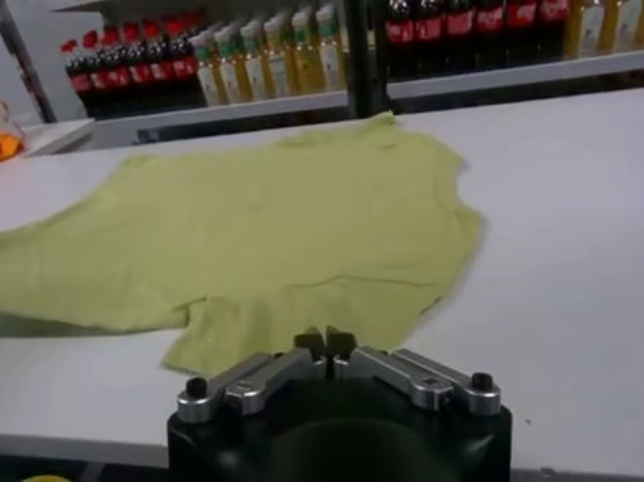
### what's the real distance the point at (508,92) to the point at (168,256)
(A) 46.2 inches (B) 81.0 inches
A

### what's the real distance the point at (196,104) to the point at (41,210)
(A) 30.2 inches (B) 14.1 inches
A

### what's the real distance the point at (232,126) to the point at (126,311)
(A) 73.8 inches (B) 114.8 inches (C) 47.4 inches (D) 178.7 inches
C

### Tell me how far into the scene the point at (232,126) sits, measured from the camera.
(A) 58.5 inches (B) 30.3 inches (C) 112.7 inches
A

